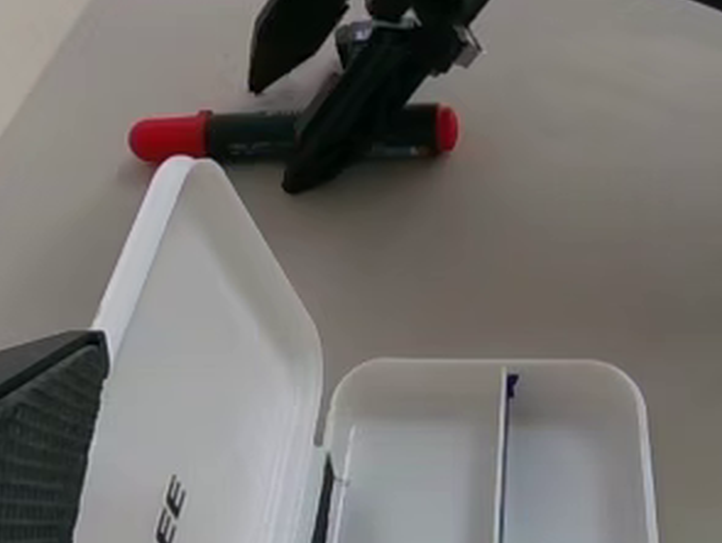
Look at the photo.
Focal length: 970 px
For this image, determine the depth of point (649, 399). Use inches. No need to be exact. Approx. 11 in.
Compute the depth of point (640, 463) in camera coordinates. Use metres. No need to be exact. Approx. 0.26 m.
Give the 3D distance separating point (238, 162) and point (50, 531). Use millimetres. Approx. 292 mm.
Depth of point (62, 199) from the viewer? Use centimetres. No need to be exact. Approx. 37 cm.
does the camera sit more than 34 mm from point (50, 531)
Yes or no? Yes.
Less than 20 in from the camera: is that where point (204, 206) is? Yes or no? Yes.
